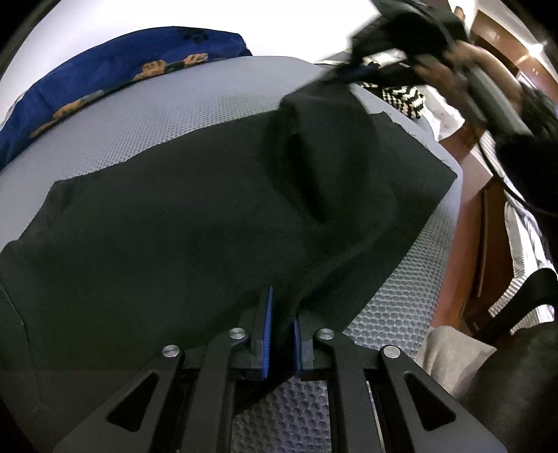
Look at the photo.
As for point [126, 140] and point [266, 95], the farther away is point [266, 95].
As for point [357, 191] and point [387, 283], the farther away is point [357, 191].
As for point [208, 225] and point [354, 74], the farther away is point [354, 74].
The distance between the lens and point [434, 223] is 19.5 cm.
The distance of point [208, 225] from point [387, 283] is about 13.5 cm.
The distance separating point [357, 191] and point [434, 223] is roughly 11.1 cm.
